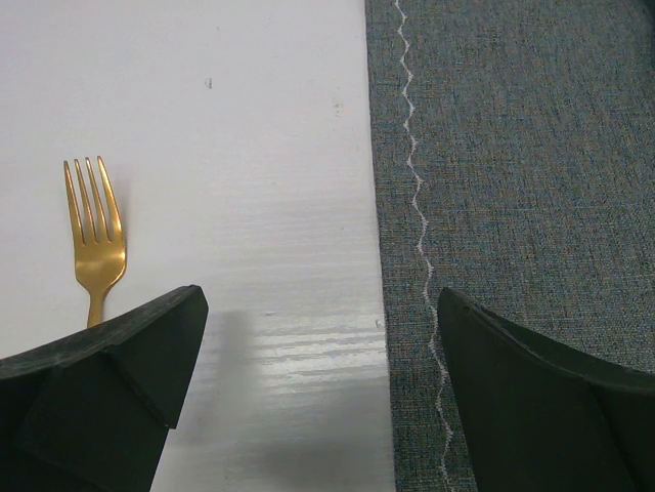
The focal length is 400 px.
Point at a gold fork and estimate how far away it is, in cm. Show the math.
Pixel: (97, 241)
Opposite edges: (74, 244), (124, 238)
Apparent size = √((124 - 74)² + (244 - 238)²) = 50 px
Physical size ≈ 2.4 cm
Depth = focal length × physical size / apparent size = 400 × 2.4 / 50 = 19.2 cm
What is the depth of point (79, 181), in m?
0.197
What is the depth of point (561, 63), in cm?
22.3
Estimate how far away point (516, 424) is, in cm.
8.7
